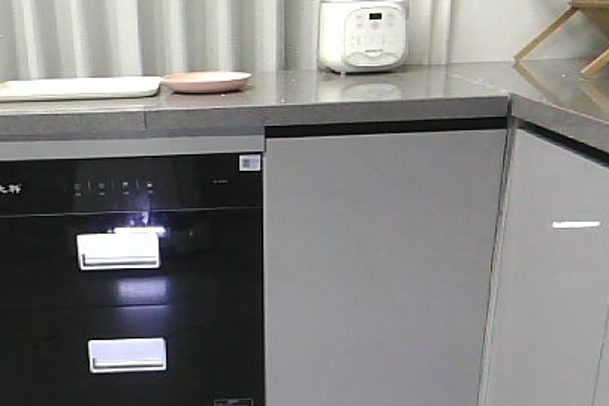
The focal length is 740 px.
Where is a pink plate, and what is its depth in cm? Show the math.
Location: (183, 81)
Opposite edges: (163, 82), (246, 82)
Size in the image = 246 - 163 = 83 px
Physical size ≈ 18.6 cm
Depth = focal length × physical size / size in the image = 740 × 18.6 / 83 = 165.8 cm
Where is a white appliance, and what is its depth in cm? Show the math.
Location: (362, 14)
Opposite edges: (320, 10), (407, 10)
Size in the image = 407 - 320 = 87 px
Physical size ≈ 20.0 cm
Depth = focal length × physical size / size in the image = 740 × 20.0 / 87 = 170.1 cm
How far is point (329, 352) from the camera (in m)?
1.586
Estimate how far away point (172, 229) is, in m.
1.479
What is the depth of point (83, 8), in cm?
188.4
